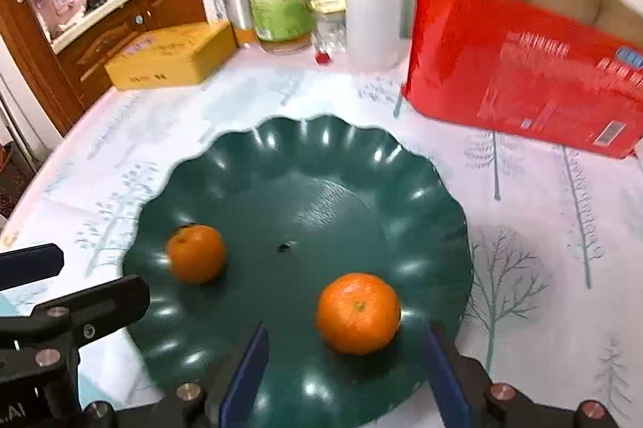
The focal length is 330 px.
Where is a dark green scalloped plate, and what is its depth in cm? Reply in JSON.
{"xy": [311, 202], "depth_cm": 24.4}
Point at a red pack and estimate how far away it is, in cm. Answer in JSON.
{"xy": [541, 32], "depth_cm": 17.4}
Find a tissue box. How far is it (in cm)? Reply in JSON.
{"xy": [176, 56], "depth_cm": 32.0}
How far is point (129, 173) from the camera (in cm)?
28.3
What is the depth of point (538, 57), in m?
0.196
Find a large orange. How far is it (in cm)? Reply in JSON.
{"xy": [359, 309], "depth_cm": 16.9}
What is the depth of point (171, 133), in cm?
30.8
